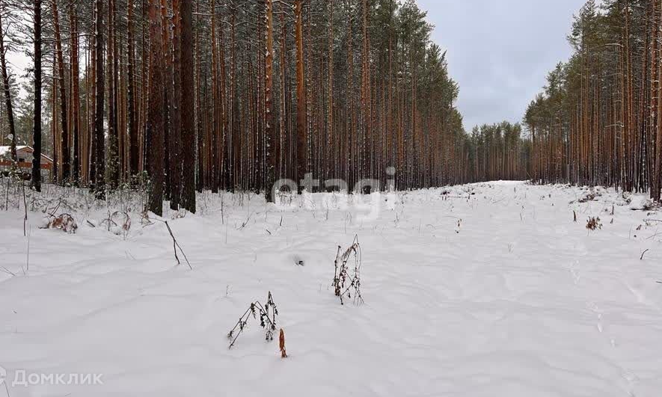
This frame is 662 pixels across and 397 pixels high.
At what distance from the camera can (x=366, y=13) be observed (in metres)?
17.8

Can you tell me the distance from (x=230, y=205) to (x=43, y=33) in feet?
41.2

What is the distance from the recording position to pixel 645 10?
13.3 metres

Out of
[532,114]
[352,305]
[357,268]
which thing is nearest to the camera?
[352,305]

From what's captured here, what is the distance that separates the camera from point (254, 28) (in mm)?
15511

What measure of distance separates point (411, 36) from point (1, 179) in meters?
24.3

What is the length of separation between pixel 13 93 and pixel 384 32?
997 inches

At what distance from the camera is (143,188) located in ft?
25.2

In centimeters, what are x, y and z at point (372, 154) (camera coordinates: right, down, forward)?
(248, -267, 1950)

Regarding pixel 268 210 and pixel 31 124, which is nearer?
pixel 268 210

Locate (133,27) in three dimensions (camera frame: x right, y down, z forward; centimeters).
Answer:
(-632, -548, 1038)

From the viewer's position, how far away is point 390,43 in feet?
73.2

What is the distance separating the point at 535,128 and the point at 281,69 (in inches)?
1997

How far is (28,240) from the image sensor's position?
3.76 meters

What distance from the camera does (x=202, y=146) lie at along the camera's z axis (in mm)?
15391

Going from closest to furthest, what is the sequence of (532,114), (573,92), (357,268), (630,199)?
(357,268) < (630,199) < (573,92) < (532,114)

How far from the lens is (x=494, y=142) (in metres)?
69.2

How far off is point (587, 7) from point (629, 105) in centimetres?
1197

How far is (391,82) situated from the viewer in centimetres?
2426

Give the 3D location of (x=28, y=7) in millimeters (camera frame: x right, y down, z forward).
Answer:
(-9260, -5848, 9965)

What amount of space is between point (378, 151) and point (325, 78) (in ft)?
21.5

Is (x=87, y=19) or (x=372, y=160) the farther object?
(x=372, y=160)

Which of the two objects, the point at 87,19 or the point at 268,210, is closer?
the point at 268,210
